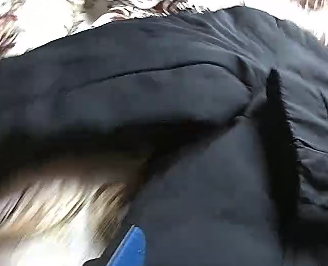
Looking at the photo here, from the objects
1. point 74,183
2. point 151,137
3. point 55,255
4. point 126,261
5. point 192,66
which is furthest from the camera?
point 192,66

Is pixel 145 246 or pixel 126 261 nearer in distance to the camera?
pixel 126 261

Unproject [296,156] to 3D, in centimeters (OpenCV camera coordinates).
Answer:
(7.1, 1.3, 15.8)

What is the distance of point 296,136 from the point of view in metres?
0.163

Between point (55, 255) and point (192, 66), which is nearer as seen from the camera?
point (55, 255)

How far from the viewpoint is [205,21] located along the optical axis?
288mm

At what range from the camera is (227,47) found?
244mm

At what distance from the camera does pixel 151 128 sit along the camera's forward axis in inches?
6.55

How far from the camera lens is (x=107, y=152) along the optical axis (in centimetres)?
16.6

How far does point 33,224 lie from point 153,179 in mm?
62

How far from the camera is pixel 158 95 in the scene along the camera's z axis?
0.173 m

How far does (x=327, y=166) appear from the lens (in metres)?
0.156

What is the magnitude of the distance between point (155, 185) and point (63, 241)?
2.00 inches

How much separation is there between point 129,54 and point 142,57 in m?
0.011

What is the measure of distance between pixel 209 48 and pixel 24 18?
0.335 m

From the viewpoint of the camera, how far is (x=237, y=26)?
0.998 ft

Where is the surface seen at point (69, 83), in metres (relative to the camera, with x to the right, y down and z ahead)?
(-0.057, -0.028, 0.177)

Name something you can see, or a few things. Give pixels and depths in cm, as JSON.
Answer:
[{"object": "jacket", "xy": [162, 93], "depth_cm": 17.4}]
